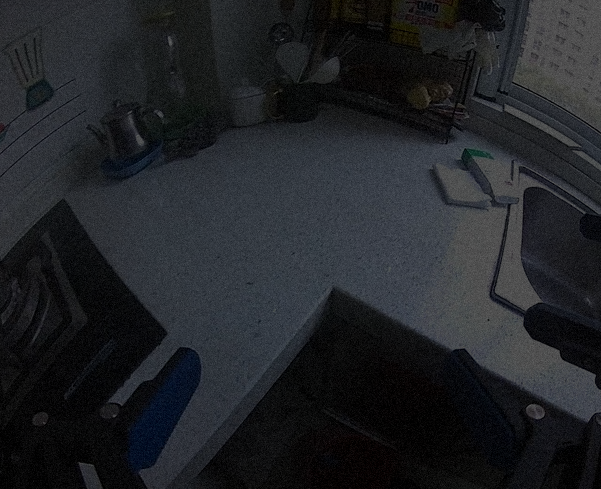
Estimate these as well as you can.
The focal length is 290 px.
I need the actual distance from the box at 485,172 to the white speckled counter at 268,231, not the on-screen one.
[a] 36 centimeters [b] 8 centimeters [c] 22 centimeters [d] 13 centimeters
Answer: a
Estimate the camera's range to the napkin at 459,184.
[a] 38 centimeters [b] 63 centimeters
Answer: a
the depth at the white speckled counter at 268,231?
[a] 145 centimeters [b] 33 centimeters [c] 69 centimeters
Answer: b
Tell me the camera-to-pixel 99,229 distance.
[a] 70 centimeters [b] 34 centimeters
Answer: b
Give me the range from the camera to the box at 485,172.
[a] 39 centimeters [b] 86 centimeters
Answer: a
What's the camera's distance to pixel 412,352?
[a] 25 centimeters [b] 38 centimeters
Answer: a
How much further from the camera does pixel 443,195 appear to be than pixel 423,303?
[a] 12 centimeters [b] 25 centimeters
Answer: a
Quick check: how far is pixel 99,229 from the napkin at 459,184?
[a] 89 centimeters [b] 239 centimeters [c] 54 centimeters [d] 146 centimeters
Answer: c
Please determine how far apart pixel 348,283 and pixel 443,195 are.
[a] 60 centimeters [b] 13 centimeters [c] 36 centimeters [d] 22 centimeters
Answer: d
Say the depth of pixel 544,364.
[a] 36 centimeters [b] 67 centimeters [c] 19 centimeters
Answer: c
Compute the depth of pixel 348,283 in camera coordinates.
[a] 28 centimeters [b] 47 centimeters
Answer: a
